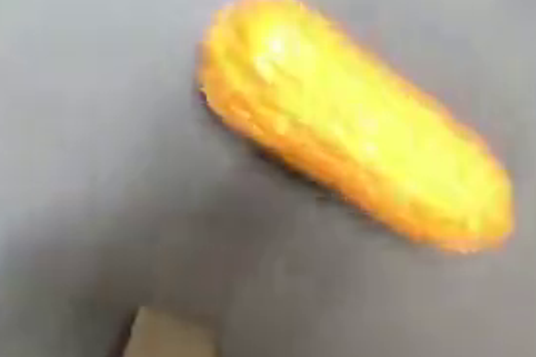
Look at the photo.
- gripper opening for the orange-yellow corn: 44 mm
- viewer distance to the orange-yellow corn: 244 mm
